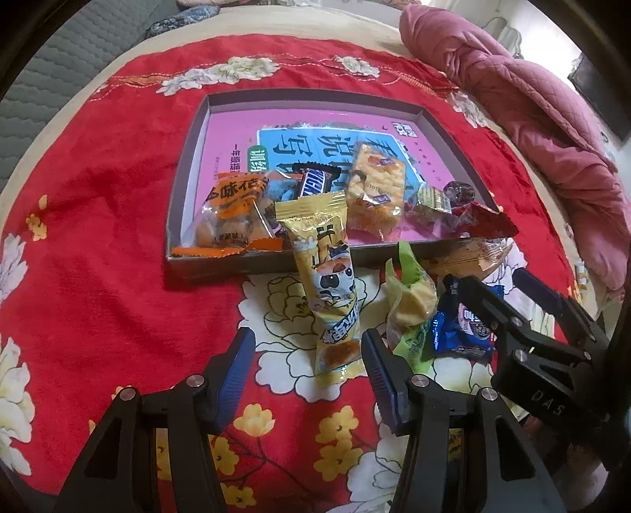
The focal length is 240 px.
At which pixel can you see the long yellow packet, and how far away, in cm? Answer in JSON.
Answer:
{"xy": [327, 292], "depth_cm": 12.3}

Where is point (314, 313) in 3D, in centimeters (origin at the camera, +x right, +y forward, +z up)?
(0.2, 13.2, -2.4)

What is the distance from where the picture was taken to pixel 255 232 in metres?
0.138

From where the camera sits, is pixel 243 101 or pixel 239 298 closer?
pixel 239 298

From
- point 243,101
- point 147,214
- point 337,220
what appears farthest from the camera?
point 243,101

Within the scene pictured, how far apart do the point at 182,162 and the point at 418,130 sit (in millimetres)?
305

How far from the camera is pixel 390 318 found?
0.480 ft

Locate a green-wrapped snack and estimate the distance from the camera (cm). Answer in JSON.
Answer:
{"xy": [410, 300], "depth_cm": 13.7}

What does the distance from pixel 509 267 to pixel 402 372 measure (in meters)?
0.228

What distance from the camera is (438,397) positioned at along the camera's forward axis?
6.3 cm

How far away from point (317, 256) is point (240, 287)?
64mm

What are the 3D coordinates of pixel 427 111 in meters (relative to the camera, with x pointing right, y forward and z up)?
(0.169, 0.267, 0.230)

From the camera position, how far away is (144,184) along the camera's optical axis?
0.589 feet

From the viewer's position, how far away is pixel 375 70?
1.170ft

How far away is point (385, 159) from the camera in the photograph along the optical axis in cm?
19.3

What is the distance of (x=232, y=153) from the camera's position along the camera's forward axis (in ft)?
0.692

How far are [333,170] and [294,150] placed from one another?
5.8cm

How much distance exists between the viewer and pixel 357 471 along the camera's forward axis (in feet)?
0.367

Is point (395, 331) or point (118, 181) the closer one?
point (395, 331)
